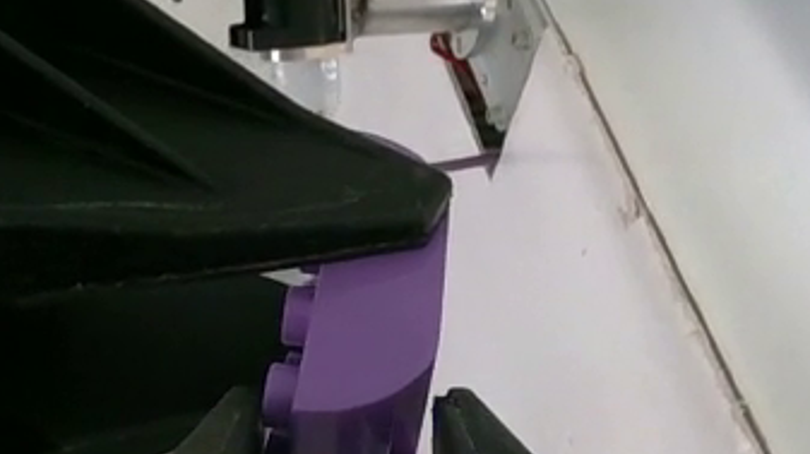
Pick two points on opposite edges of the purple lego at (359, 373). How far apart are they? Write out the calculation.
Physical size ~ 2.2 cm
Edges: (283, 360), (428, 385)
Apparent size = sqrt((428 - 283)**2 + (385 - 360)**2) = 147 px
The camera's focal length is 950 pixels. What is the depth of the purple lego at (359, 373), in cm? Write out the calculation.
Distance from the camera = focal length * physical size / apparent size = 950 * 2.2 / 147 = 14.2 cm
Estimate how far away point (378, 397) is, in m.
0.13
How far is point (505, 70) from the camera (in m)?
0.56
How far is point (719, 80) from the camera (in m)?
0.37
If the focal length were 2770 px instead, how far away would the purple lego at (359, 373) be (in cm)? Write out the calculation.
Distance from the camera = focal length * physical size / apparent size = 2770 * 2.2 / 147 = 41.5 cm
